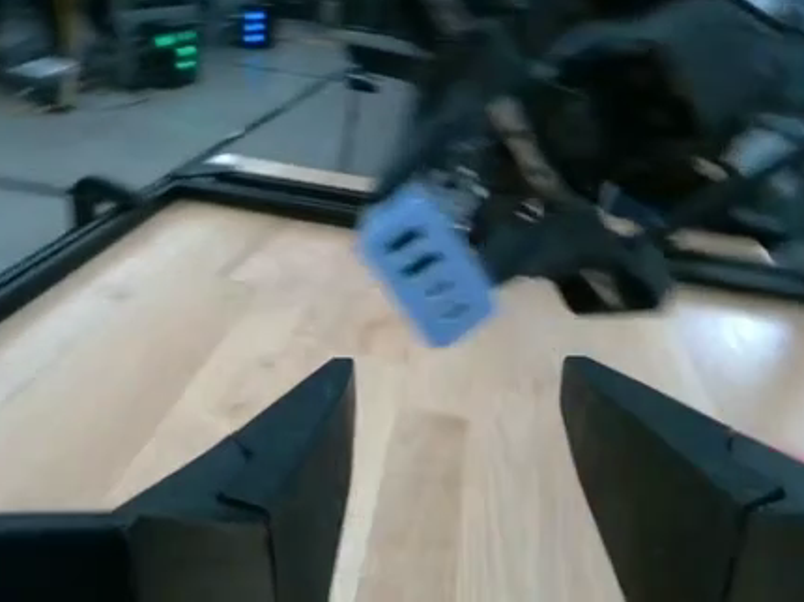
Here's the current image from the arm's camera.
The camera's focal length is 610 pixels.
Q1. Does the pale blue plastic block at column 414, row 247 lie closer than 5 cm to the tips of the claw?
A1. No.

